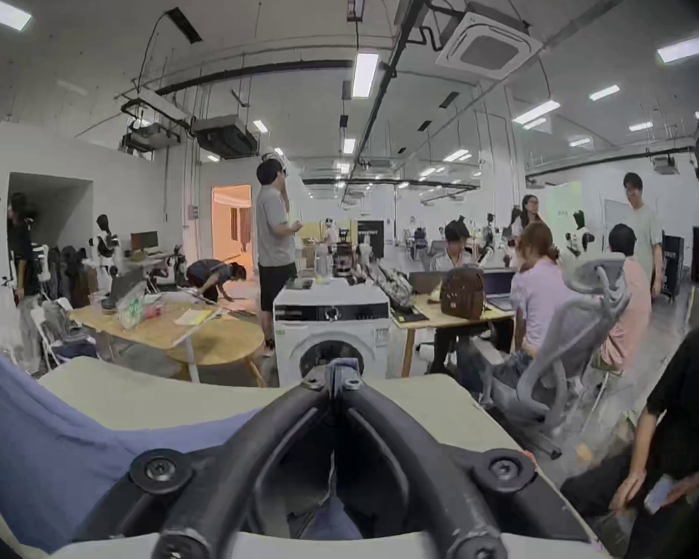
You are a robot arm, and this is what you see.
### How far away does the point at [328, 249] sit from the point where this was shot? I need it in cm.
Somewhere near 251 centimetres.

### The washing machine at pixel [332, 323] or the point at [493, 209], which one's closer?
The washing machine at pixel [332, 323] is nearer.

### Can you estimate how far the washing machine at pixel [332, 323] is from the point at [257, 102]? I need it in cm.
Around 731 centimetres.

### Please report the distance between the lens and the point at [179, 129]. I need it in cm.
423 centimetres, roughly.

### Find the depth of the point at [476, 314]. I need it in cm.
It's roughly 120 centimetres from the lens.

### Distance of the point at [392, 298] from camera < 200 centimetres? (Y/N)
Y.

